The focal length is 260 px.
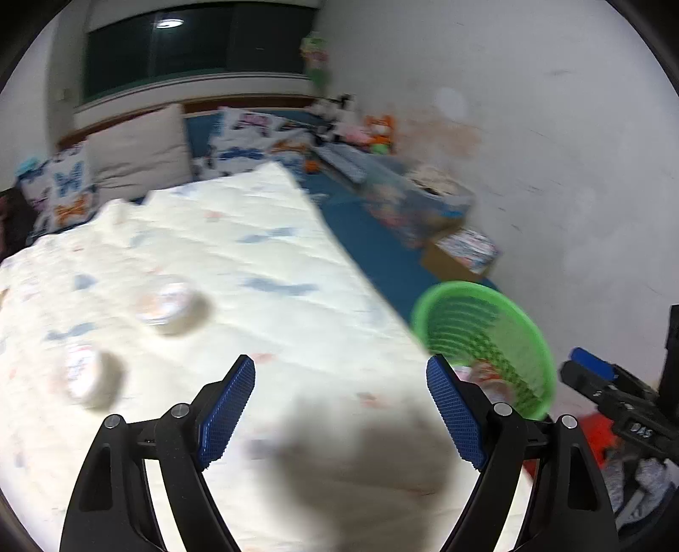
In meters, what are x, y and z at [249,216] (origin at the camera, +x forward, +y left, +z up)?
(0.391, 0.143, 0.116)

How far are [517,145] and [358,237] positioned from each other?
28.51 inches

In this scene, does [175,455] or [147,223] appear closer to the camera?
[175,455]

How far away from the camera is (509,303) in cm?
40.6

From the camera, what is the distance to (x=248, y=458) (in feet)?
0.524

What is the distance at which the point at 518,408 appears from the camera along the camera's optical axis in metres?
0.328

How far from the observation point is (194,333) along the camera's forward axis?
22.9cm

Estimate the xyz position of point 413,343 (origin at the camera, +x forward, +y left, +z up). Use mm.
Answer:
(268, -80, -58)

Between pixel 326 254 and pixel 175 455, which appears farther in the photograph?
pixel 326 254

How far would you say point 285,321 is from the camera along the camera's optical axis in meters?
0.262

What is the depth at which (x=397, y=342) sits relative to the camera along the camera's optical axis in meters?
0.265

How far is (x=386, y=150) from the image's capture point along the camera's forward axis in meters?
1.224

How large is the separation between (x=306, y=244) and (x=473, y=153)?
36.04 inches

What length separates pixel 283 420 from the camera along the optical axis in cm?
18.9

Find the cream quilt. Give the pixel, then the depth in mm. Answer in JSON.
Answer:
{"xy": [254, 276], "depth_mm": 300}

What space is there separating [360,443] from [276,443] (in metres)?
0.067

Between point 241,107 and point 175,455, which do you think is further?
point 241,107

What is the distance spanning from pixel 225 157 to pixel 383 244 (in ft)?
3.189
